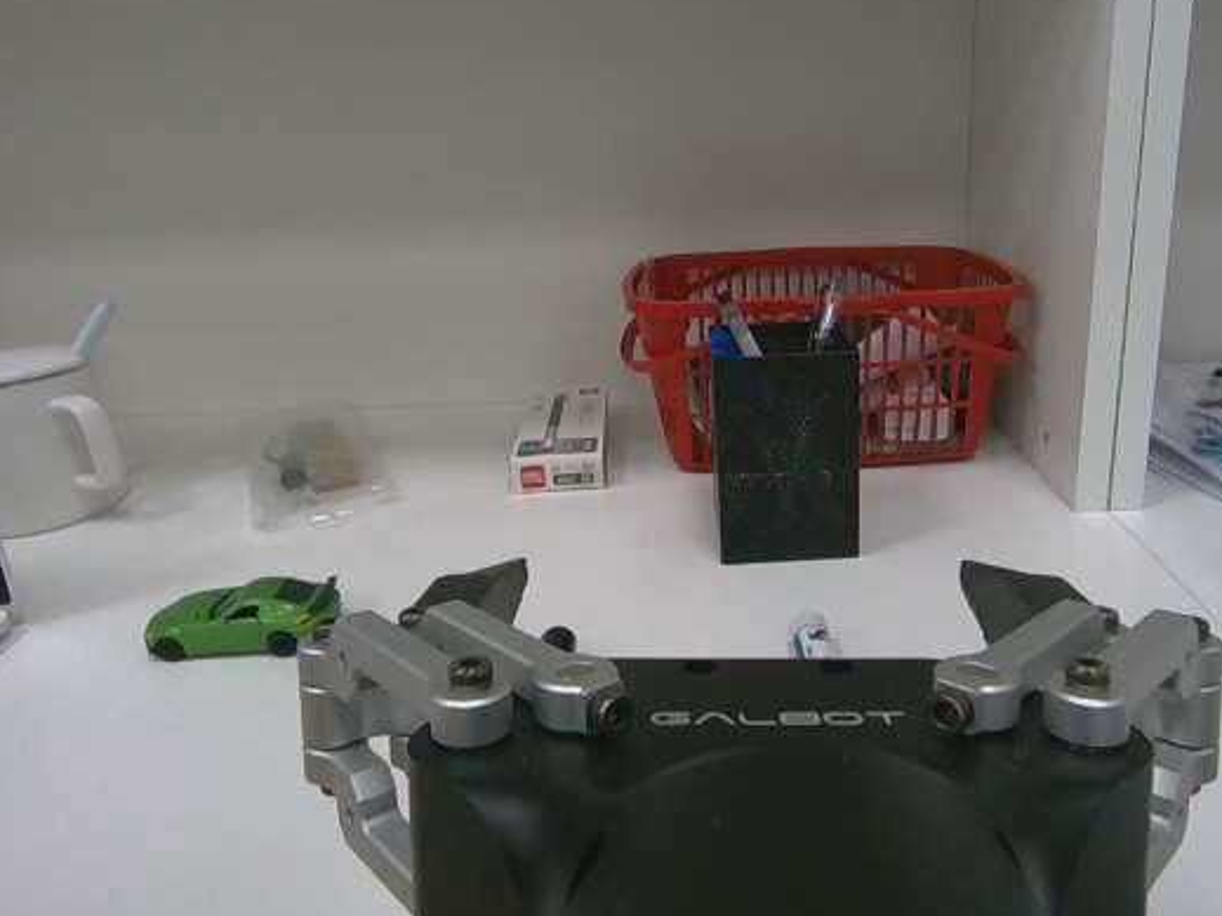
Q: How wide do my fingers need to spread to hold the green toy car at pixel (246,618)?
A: 31 millimeters
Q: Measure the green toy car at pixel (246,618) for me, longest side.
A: 86 millimeters
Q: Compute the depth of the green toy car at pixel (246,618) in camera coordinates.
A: 404 millimeters
